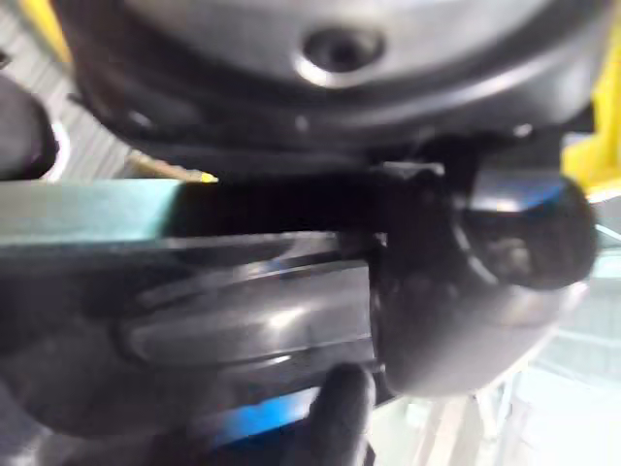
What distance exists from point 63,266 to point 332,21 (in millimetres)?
95

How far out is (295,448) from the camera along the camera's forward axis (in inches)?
3.43

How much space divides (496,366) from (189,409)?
0.103m

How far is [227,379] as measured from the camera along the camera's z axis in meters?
0.115

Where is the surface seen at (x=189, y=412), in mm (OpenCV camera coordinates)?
(-49, 59, 107)

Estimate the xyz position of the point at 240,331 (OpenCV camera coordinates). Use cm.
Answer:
(-3.1, 3.0, 10.9)

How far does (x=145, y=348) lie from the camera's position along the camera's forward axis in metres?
0.096

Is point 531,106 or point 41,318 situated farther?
point 41,318

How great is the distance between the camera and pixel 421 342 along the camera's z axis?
7.0 centimetres

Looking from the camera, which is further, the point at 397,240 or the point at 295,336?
the point at 295,336

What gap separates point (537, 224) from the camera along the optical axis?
5.0cm

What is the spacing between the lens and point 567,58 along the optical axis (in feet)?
0.126

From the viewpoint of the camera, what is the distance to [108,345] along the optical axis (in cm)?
9.2

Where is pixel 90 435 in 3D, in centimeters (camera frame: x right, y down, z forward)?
(-7.6, 6.0, 9.4)

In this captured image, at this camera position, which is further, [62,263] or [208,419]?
[208,419]

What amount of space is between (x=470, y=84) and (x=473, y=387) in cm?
7.3

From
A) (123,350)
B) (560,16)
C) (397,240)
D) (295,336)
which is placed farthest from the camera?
(295,336)

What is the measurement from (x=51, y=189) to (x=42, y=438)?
78 millimetres

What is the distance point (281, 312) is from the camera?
11.2 cm

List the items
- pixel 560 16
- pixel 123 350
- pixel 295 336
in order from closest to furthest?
pixel 560 16 < pixel 123 350 < pixel 295 336

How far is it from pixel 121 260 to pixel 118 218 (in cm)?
2.5

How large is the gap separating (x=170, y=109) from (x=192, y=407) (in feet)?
0.340

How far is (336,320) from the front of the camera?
120 mm
